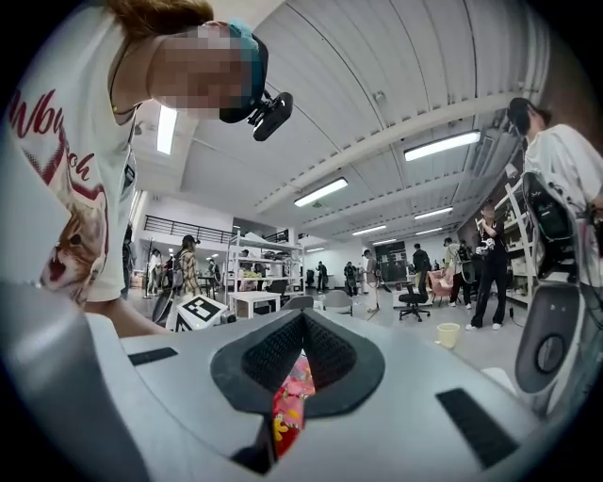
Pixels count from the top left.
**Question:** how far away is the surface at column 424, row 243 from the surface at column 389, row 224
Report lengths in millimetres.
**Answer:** I get 1613 mm.

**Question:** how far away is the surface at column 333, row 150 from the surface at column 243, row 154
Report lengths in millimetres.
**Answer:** I get 1477 mm.

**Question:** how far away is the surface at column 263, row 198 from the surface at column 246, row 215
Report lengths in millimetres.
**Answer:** I get 907 mm.

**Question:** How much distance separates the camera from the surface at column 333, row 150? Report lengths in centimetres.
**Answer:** Maybe 207.0 cm.

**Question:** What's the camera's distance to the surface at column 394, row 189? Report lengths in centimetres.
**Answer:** About 312.1 cm.

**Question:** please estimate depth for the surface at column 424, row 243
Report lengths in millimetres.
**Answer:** I'd say 4566 mm.

